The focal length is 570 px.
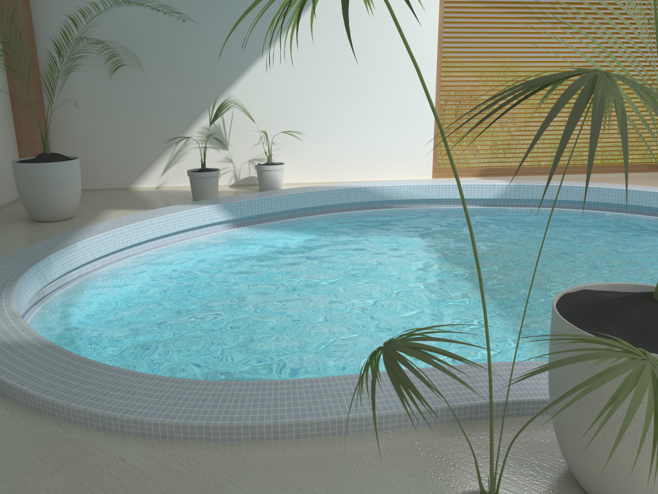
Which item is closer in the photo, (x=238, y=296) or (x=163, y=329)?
(x=163, y=329)

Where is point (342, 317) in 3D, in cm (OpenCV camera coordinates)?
(10, 52, 419)

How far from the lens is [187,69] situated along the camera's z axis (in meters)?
7.75

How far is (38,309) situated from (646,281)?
5.00m

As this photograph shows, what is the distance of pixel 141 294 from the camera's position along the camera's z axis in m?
4.69

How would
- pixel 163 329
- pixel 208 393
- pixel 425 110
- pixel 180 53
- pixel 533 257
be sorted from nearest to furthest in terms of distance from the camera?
pixel 208 393 → pixel 163 329 → pixel 533 257 → pixel 180 53 → pixel 425 110

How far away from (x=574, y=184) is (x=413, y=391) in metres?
7.23

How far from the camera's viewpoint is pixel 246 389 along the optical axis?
2.54 metres

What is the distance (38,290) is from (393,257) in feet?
10.3

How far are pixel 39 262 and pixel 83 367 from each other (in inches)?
80.4

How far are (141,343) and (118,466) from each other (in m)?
1.71

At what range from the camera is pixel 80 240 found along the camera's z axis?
5.03 m

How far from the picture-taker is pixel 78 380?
2.62 m

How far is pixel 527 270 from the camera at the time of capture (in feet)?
17.1

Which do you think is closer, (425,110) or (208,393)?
(208,393)

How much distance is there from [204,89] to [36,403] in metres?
6.06

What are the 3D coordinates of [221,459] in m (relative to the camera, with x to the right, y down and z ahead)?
(-0.41, 0.81, 2.19)

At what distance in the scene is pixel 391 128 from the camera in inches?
328

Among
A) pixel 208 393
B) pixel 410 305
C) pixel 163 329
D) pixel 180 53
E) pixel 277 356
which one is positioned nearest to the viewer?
pixel 208 393

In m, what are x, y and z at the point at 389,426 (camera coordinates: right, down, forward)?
(0.25, 0.74, 2.36)

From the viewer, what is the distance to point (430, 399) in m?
2.45

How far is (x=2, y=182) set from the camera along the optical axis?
6921 millimetres

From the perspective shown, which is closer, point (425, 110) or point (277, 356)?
point (277, 356)
